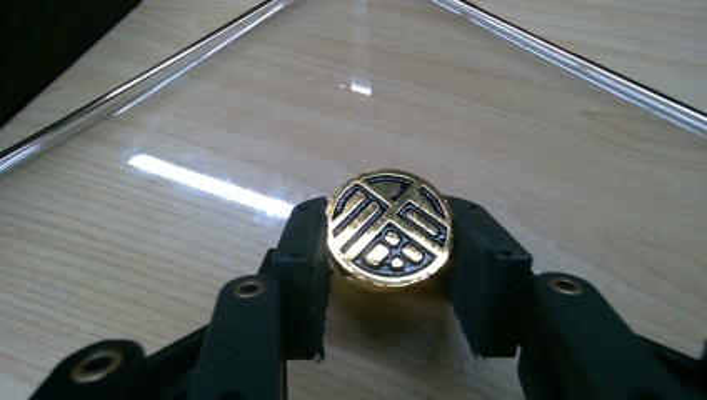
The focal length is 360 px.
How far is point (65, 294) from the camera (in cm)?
11.1
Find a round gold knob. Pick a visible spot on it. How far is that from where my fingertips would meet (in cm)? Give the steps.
Where the fingertips would meet: at (381, 221), depth ~ 11.2 cm
Round gold knob: at (389, 212), depth ~ 8.7 cm
Ahead = object depth - fingertip depth = 8.7 - 11.2 = -2.5 cm
Right of the fingertips ~ 0.0 cm
Down from the fingertips ~ -0.3 cm
Distance = sqrt(ahead**2 + right**2 + down**2) = sqrt((-2.5)**2 + 0.0**2 + (-0.3)**2) = 2.5 cm
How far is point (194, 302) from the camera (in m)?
0.11
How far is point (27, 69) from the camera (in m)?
0.15
